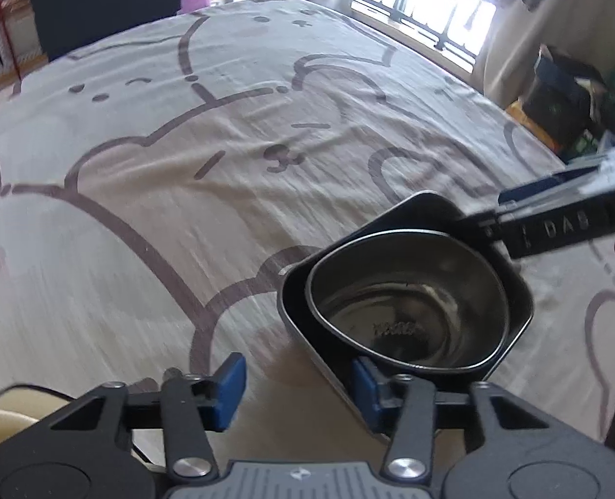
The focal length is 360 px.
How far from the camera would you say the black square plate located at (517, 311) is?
~18.3 cm
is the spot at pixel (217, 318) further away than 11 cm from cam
yes
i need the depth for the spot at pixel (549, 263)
~28.0 cm
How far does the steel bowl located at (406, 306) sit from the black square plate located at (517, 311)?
~6.8 cm
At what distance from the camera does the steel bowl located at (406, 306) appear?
~21.1 cm
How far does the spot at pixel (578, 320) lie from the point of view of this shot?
~25.1 cm
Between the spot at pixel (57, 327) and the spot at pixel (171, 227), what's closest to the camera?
the spot at pixel (57, 327)
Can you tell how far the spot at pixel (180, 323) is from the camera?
~20.3 cm
